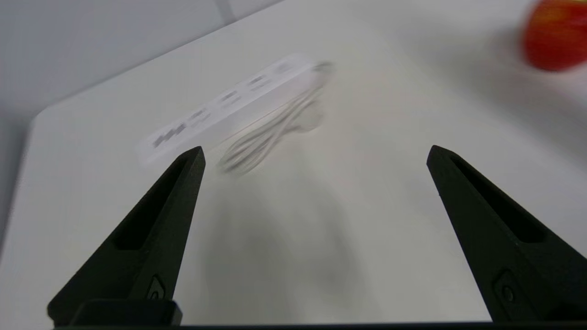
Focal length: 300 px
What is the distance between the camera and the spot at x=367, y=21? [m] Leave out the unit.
0.447

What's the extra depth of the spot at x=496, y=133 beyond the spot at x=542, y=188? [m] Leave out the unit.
0.040

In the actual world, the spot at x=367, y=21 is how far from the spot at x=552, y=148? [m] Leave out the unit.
0.302

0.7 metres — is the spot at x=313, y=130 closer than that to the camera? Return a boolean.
true

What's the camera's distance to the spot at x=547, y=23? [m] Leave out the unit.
0.281

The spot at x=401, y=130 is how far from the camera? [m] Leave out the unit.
0.315

